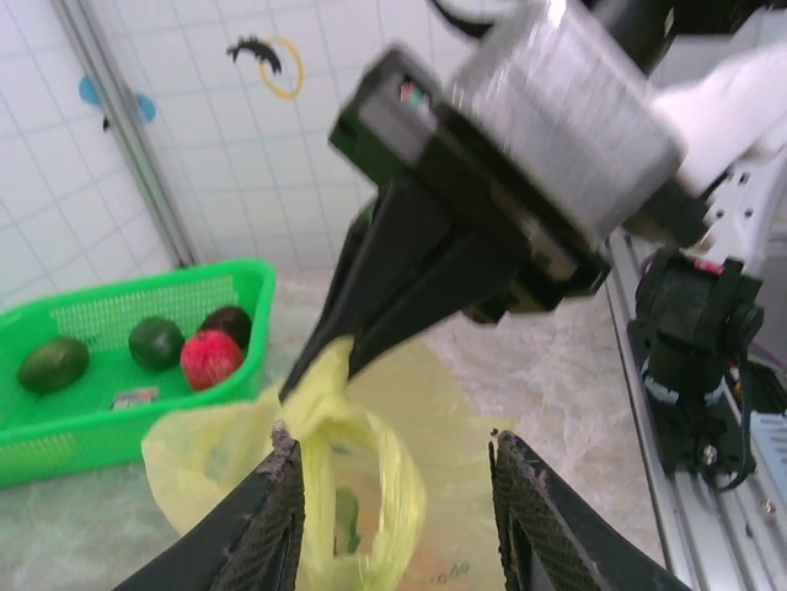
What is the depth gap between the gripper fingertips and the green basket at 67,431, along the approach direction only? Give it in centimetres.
24.9 centimetres.
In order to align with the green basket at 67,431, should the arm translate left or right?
Left.
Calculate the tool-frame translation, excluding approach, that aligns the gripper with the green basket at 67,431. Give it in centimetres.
Left: 29.0 centimetres, down: 22.5 centimetres.
